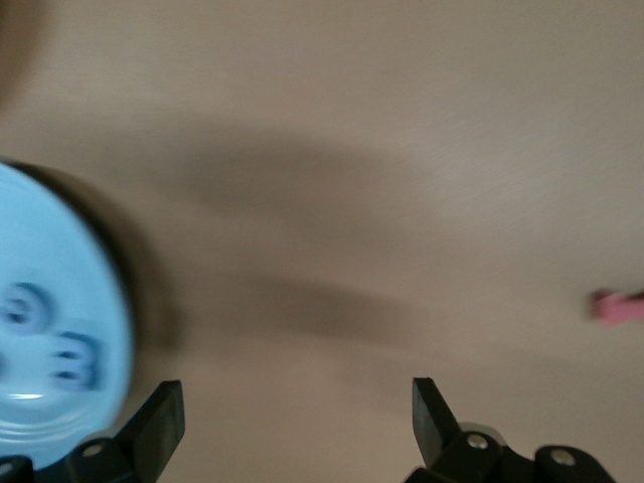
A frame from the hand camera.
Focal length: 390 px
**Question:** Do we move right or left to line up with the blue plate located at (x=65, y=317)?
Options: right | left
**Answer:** left

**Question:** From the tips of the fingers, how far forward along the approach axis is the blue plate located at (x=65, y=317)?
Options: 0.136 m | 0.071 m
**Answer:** 0.071 m

